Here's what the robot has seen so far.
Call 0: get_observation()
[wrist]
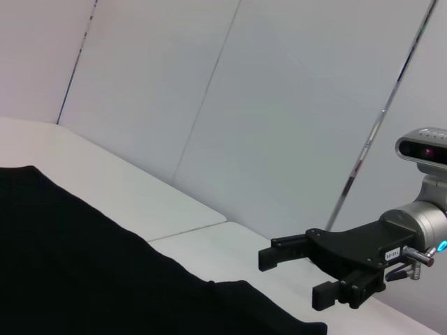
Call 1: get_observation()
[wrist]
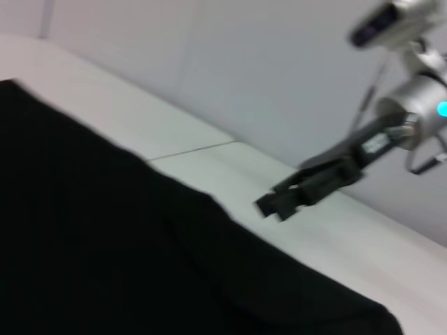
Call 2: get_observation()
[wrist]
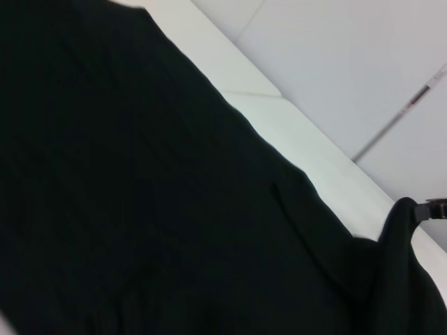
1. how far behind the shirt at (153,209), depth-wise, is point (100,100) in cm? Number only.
7.5
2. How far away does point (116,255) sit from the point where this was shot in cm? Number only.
30.5
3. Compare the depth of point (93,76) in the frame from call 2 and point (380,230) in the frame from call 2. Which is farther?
point (380,230) in the frame from call 2
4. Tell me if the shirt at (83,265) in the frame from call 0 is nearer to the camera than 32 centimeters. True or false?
False
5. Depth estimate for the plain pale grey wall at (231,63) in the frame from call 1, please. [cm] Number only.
84.6
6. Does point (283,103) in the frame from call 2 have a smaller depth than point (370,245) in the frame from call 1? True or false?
False
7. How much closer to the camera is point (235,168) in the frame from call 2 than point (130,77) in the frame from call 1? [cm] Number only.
43.4
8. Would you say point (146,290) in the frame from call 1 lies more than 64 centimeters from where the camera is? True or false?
False
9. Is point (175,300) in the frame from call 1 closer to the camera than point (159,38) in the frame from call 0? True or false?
True
